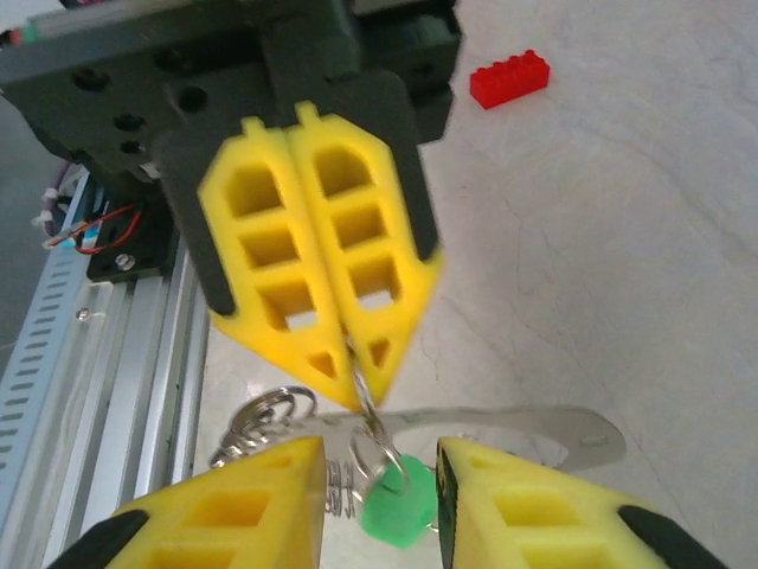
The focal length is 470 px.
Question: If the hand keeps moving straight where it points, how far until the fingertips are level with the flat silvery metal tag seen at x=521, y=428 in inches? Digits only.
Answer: 5

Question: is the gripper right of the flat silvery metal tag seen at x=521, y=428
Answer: No.

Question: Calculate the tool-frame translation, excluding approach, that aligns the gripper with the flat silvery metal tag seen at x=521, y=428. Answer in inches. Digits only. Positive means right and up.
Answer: 3, -5

